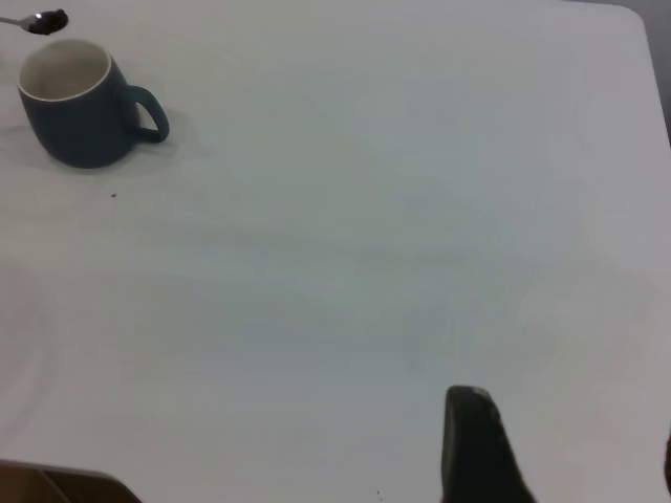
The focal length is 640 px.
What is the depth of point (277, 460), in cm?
45.7
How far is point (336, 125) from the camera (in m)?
0.635
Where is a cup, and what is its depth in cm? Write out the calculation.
Pixel: (79, 104)
Opposite edges: (32, 126), (127, 82)
Span in pixels = √((127 − 32)² + (126 − 82)²) = 105 px
Real span ≈ 9.0 cm
Distance from the camera = focal length × real span / span in pixels = 640 × 9.0 / 105 = 54.9 cm
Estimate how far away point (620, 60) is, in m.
0.682
